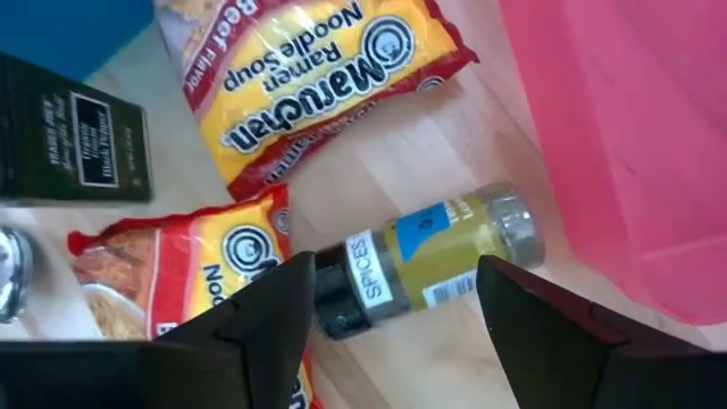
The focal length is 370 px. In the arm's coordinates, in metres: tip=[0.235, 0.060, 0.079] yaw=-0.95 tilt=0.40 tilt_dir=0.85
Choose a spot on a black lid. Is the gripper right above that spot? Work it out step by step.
Black lid: at (344, 322)
Going straight down, the gripper lands at: (399, 252)
Offset right in the image ≈ -0.025 m
Offset up in the image ≈ -0.033 m
Image right, in the arm's axes = (cos(yaw), sin(yaw)) = (cos(-0.95), sin(-0.95)) = (0.582, -0.813)
Image up, in the arm's axes = (-sin(yaw), cos(yaw)) = (0.813, 0.582)
Move = offset right × image right + offset up × image up = -0.025 × (0.582, -0.813) + (-0.033) × (0.813, 0.582) = (-0.041, 0.001) m
Goal = tip + move = (0.235, 0.060) + (-0.041, 0.001) = (0.194, 0.061) m
Distance to move = √((-0.041)² + 0.001²) = 0.041 m
Lined up (within 0.02 m)? 0.041 ≥ 0.02, so no
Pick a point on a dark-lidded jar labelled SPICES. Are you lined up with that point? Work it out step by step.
Dark-lidded jar labelled SPICES: at (400, 268)
Going straight down, the gripper lands at: (399, 252)
Offset right in the image ≈ 0.001 m
Offset up in the image ≈ -0.008 m
Image right, in the arm's axes = (cos(yaw), sin(yaw)) = (cos(-0.95), sin(-0.95)) = (0.582, -0.813)
Image up, in the arm's axes = (-sin(yaw), cos(yaw)) = (0.813, 0.582)
Move = offset right × image right + offset up × image up = 0.001 × (0.582, -0.813) + (-0.008) × (0.813, 0.582) = (-0.006, -0.005) m
Goal = tip + move = (0.235, 0.060) + (-0.006, -0.005) = (0.229, 0.055) m
Distance to move = √((-0.006)² + (-0.005)²) = 0.008 m
Lined up (within 0.02 m)? 0.008 < 0.02, so yes
